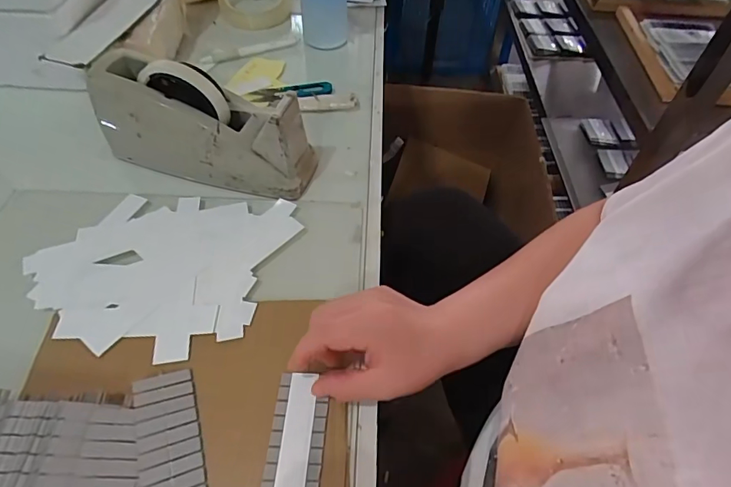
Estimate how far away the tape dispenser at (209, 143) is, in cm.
48.0
